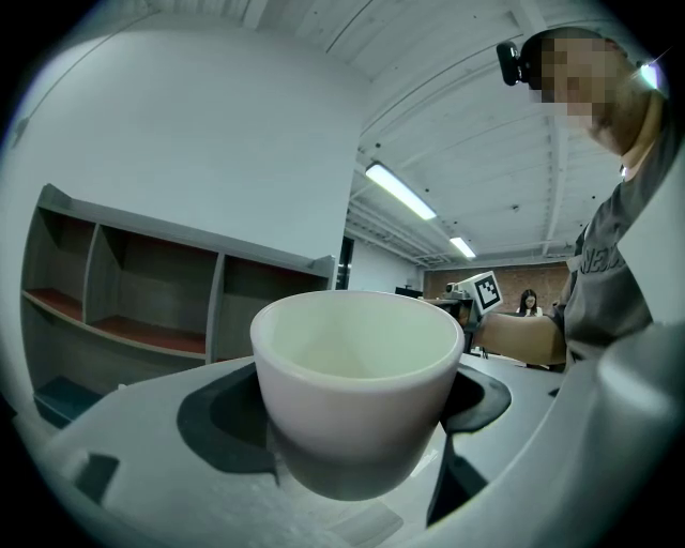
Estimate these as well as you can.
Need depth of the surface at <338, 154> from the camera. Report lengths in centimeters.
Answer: 61.6
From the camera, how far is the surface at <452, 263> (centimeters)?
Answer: 466.2
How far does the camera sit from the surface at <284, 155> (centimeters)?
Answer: 48.3
